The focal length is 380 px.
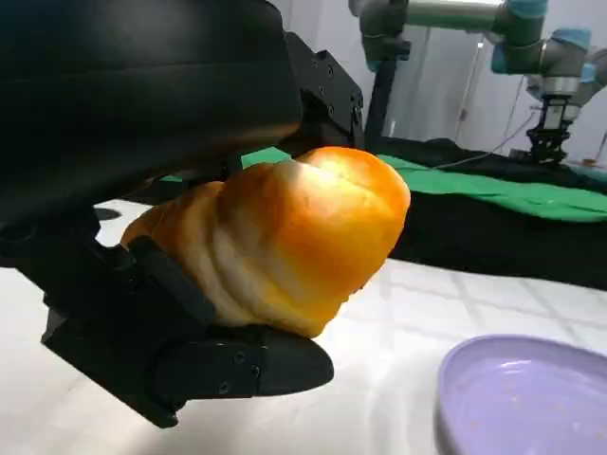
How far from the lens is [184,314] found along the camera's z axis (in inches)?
3.36

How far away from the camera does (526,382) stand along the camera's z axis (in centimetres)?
25.2

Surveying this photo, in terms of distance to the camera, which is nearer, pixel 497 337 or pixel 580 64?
pixel 497 337

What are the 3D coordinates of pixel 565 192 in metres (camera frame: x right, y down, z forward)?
(0.433, -0.061, 0.622)

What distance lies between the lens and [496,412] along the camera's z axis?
0.739 ft

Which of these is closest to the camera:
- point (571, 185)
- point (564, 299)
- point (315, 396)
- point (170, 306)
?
point (170, 306)

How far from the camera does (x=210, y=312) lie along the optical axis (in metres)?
0.09

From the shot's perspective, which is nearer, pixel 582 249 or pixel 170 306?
pixel 170 306

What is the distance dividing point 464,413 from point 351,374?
0.236ft

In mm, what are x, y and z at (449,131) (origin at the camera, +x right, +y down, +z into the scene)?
(614, -429, 1627)

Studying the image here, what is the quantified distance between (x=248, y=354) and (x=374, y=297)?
0.960 feet

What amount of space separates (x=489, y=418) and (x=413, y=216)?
30.8 centimetres

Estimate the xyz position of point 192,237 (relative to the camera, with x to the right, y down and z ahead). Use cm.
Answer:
(-3.0, 0.2, 9.6)

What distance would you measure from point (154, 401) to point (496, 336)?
25.5cm

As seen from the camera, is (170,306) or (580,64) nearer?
(170,306)

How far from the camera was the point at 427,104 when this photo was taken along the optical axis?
1599mm

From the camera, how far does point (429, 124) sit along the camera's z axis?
162.7 centimetres

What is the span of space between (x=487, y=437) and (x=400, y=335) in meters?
0.11

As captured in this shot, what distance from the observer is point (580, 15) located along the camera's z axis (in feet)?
4.63

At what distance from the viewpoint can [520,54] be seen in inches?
31.40

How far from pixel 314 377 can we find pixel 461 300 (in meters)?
0.32

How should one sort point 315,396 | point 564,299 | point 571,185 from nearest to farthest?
point 315,396
point 564,299
point 571,185

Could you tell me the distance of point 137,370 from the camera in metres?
0.08
